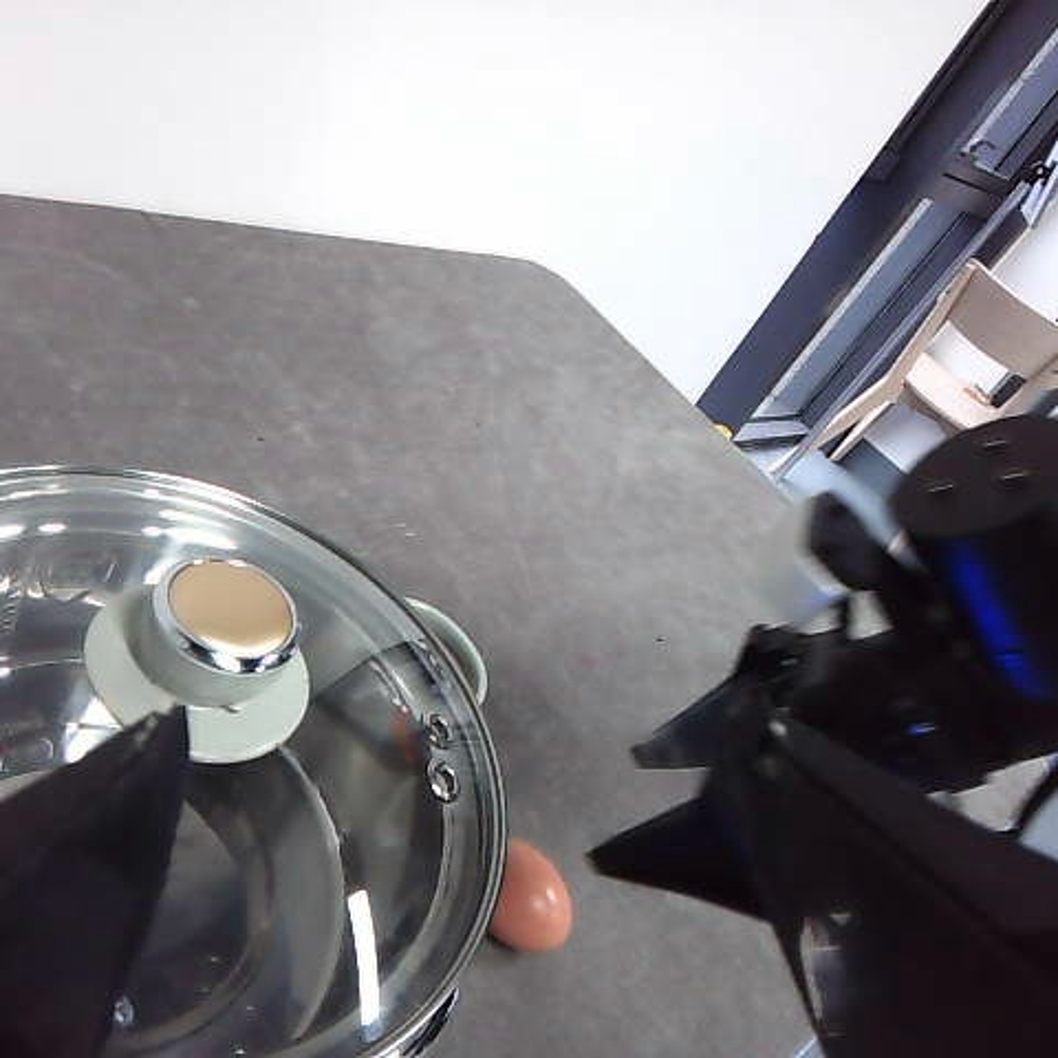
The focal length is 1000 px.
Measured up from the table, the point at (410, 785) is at 11.1 cm.
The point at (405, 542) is 0.0 cm above the table.
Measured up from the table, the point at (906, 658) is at 25.5 cm.
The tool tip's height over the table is 30.9 cm.
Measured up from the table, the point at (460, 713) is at 13.3 cm.
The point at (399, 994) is 12.8 cm above the table.
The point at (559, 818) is 0.0 cm above the table.
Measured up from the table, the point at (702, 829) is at 17.1 cm.
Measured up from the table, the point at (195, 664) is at 18.4 cm.
